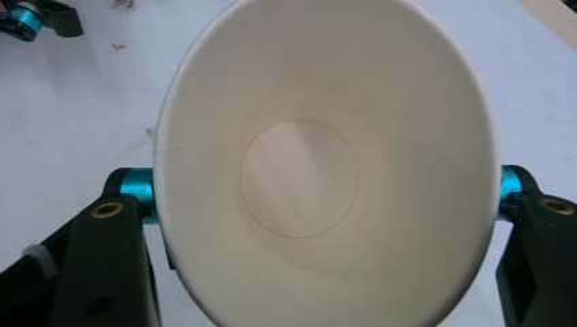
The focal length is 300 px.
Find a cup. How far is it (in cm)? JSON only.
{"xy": [327, 169], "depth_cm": 11.4}
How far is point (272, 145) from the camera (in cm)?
11.6
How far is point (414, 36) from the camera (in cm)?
7.9
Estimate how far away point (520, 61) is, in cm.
26.0
